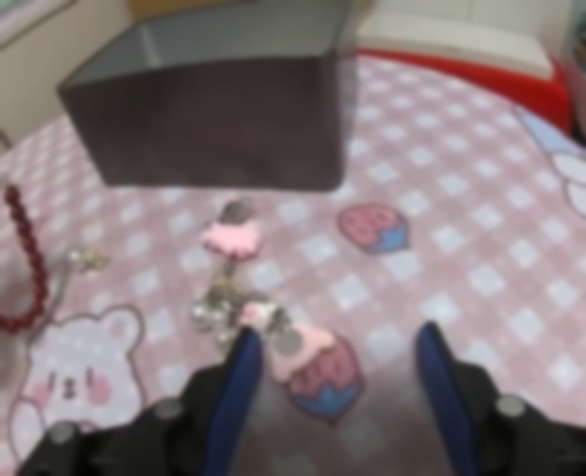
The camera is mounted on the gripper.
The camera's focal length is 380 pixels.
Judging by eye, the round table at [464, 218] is 154 mm from the camera.
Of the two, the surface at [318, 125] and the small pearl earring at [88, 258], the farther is the small pearl earring at [88, 258].
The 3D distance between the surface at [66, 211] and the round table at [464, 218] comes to 219 mm.
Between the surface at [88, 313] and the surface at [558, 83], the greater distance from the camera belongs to the surface at [558, 83].
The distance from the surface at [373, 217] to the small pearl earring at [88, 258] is 140 mm.
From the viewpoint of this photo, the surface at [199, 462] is 66 mm away.
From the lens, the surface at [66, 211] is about 199 mm away.
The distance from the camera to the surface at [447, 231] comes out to 151 mm.
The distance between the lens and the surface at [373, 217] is 162 mm.
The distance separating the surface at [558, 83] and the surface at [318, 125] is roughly 1199 mm.
